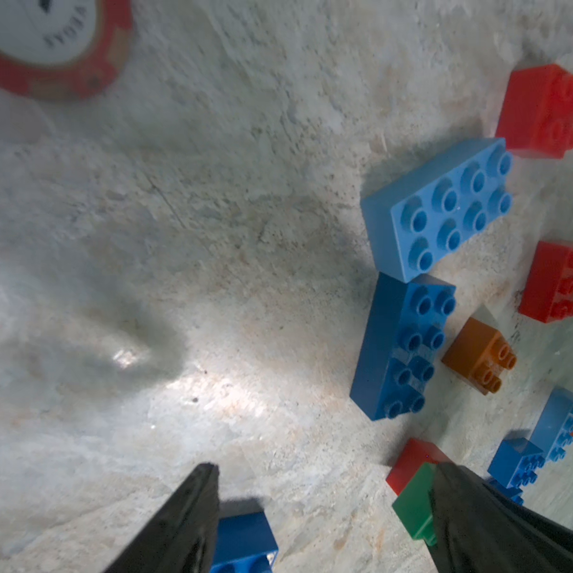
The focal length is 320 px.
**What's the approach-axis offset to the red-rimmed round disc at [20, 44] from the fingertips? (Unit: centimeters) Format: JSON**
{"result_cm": 2.2}

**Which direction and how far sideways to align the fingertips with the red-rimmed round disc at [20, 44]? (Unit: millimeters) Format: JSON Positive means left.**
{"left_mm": 65}

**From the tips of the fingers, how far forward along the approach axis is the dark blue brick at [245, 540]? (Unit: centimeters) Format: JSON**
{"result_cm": 1.9}

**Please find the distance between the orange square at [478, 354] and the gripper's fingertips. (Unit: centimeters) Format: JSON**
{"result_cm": 12.8}

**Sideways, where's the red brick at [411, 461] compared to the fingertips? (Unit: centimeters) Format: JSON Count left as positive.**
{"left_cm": -5.5}

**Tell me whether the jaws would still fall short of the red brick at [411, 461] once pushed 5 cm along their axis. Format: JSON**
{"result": true}

